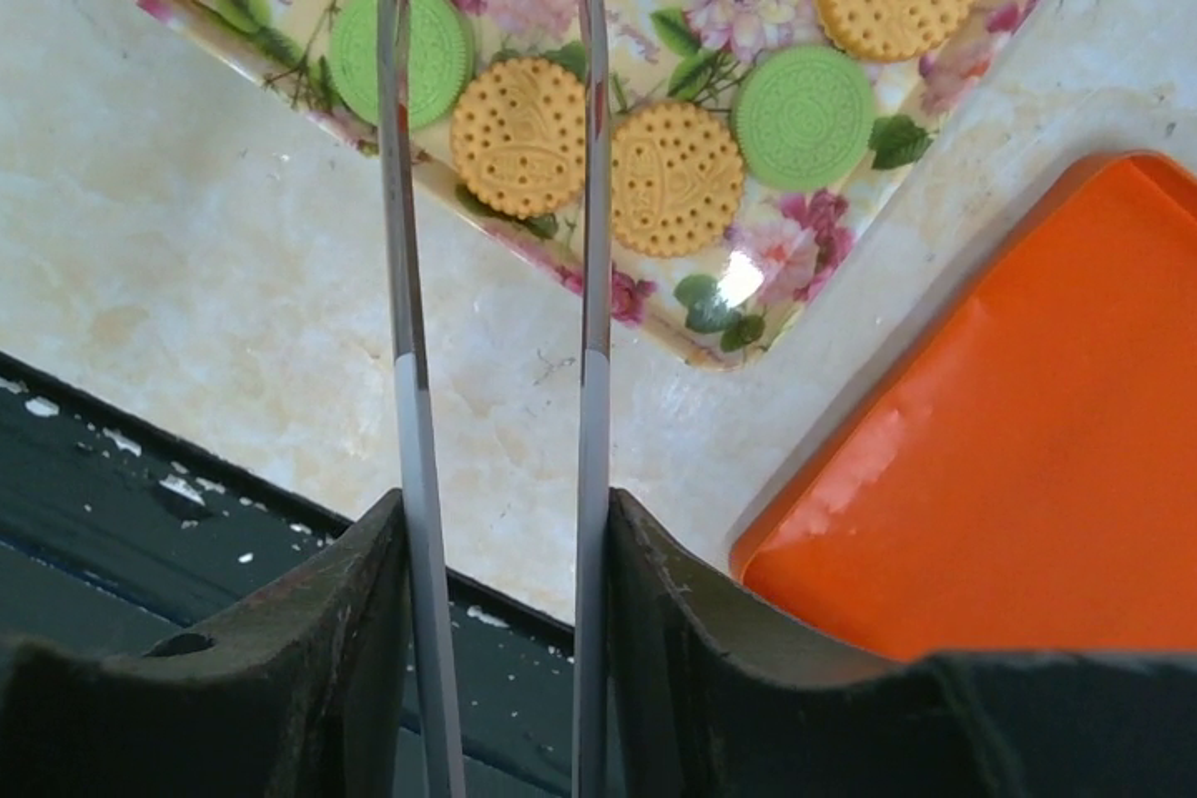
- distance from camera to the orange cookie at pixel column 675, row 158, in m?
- roughly 0.23 m
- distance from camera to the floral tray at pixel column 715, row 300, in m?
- roughly 0.25 m
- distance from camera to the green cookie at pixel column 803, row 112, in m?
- roughly 0.23 m
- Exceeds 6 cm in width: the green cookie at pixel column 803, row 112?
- no
